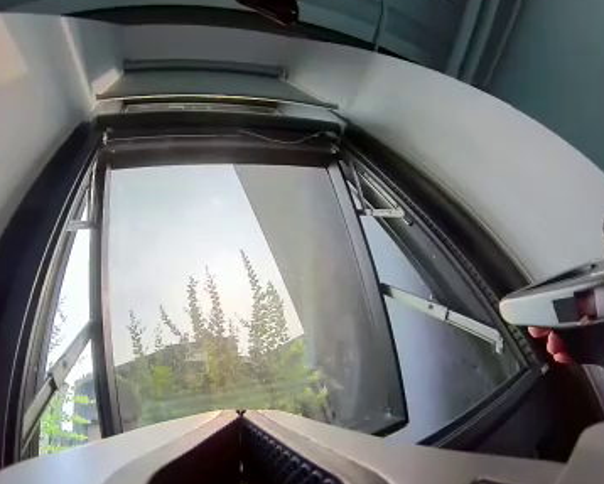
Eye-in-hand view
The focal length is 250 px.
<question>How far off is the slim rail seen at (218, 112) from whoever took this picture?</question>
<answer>627 mm</answer>
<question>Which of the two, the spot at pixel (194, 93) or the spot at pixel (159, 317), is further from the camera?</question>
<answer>The spot at pixel (194, 93)</answer>
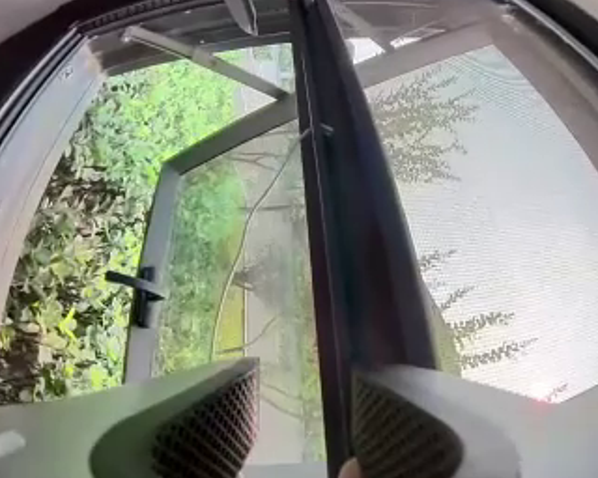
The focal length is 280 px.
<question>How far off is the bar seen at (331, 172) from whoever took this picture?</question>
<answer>132 mm</answer>
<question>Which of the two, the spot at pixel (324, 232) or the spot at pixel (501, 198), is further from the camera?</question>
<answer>The spot at pixel (501, 198)</answer>
